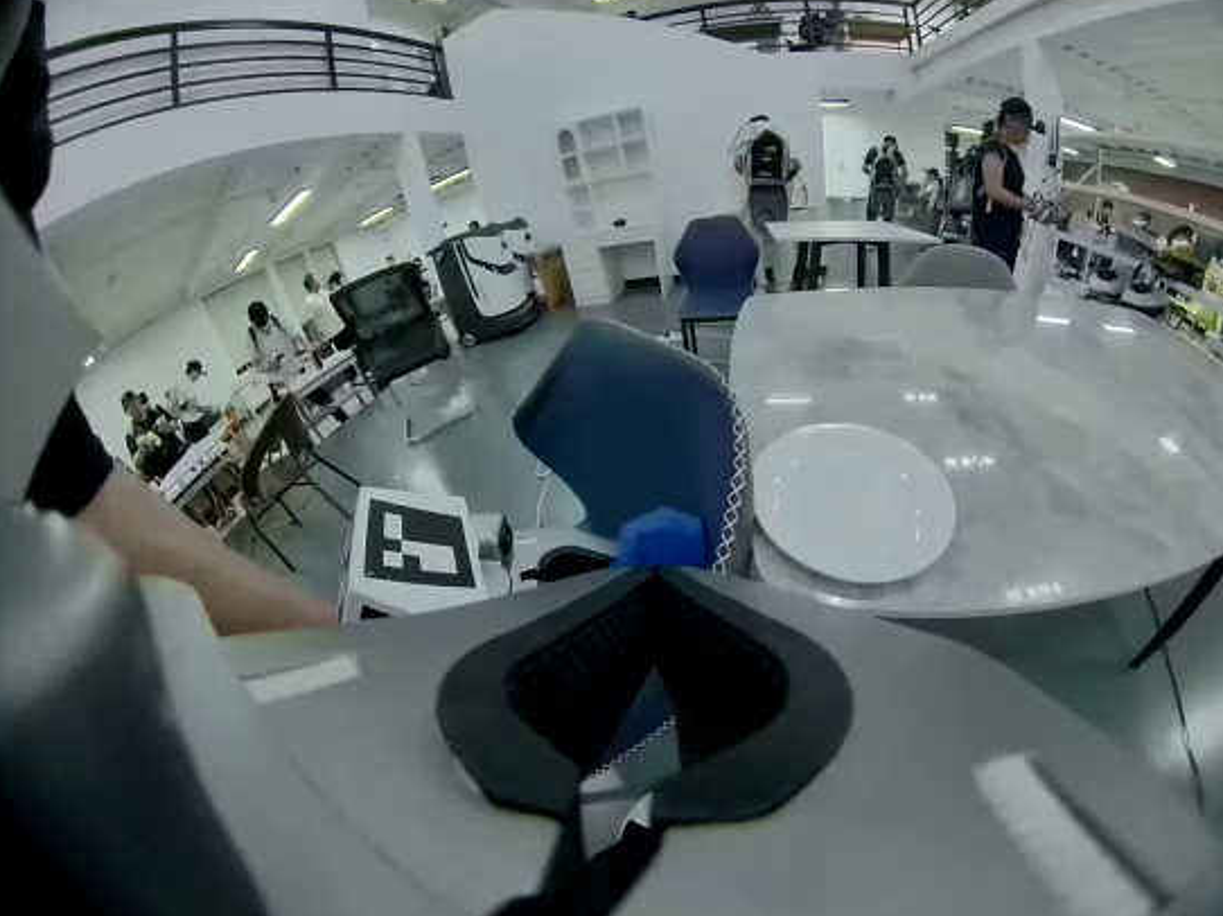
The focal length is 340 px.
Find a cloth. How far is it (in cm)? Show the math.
Location: (666, 535)
Edges: (619, 536), (705, 536)
Span in pixels = 705 - 619 = 86 px
Actual span ~ 5.4 cm
Depth = focal length * actual span / span in pixels = 340 * 5.4 / 86 = 21.3 cm
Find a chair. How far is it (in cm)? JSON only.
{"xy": [630, 432], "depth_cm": 32.8}
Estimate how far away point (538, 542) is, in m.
0.21
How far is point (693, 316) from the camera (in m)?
1.49
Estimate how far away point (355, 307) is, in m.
1.28
